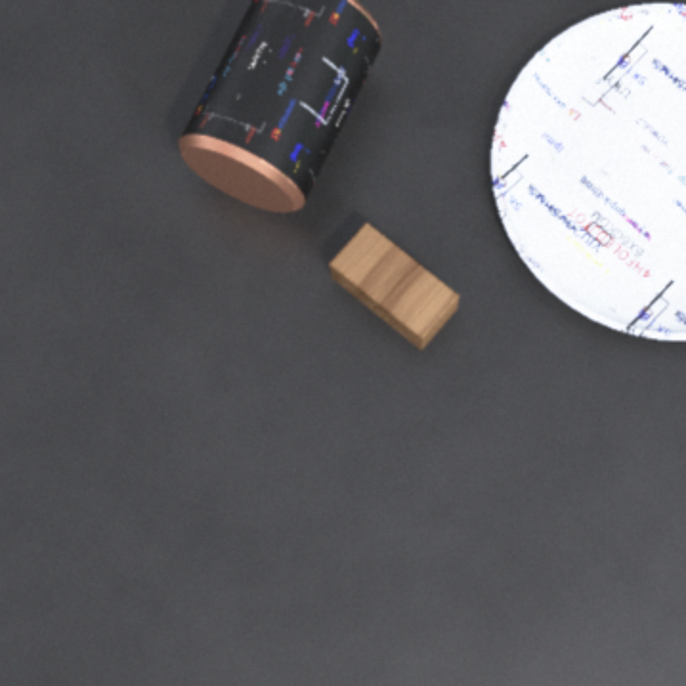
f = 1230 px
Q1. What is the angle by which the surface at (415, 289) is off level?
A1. 0 degrees.

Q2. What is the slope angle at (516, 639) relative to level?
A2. 0 degrees.

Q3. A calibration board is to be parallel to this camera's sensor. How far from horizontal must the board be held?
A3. 14 degrees.

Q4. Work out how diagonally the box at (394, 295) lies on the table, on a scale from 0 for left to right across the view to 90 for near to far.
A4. 41 degrees.

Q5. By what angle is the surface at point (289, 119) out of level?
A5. 31 degrees.

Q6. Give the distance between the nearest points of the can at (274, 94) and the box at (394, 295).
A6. 0.032 meters.

